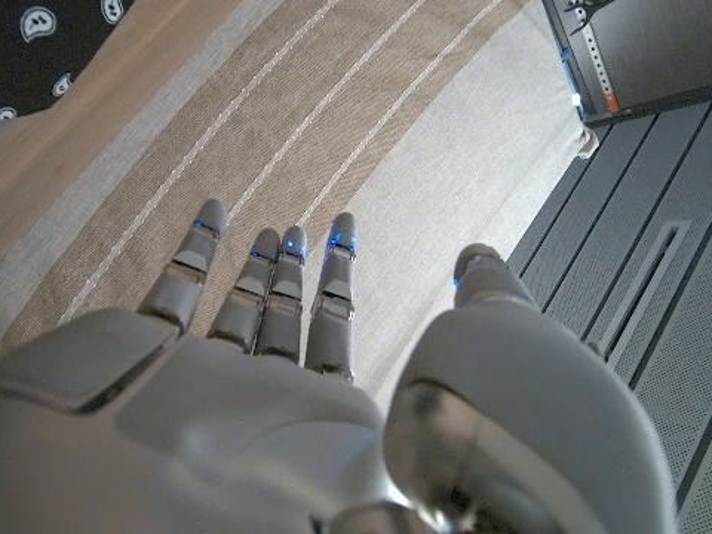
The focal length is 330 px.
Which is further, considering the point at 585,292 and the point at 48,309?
the point at 585,292

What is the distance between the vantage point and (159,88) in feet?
1.65

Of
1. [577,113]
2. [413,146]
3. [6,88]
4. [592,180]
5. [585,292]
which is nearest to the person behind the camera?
[6,88]

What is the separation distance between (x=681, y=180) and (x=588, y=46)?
33.98 inches

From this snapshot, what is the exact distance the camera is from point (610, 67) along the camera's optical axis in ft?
6.77

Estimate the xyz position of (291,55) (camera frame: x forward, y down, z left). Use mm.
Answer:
(613, -361, 123)

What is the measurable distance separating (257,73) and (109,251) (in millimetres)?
380

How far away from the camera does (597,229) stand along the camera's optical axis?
5.730 feet

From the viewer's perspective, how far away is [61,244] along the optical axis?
1.508 ft

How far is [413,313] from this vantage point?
81.6cm

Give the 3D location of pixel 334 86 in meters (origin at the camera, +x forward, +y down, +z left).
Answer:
(0.660, -0.327, 0.046)

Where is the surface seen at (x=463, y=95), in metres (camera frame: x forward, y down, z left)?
(0.830, -0.374, -0.249)

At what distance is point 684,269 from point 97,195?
1.94 m

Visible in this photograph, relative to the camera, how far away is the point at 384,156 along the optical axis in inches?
28.82

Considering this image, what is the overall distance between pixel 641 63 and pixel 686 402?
1679 mm

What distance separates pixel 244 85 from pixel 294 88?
0.10 m

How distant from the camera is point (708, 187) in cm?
161.1

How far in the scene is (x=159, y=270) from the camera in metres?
0.53

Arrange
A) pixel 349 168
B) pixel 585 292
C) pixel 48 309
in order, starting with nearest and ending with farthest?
pixel 48 309
pixel 349 168
pixel 585 292

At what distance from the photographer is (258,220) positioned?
0.61 m

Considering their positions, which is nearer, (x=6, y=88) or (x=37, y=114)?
(x=6, y=88)

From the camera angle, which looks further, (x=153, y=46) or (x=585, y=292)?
(x=585, y=292)

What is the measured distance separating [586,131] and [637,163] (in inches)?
41.88
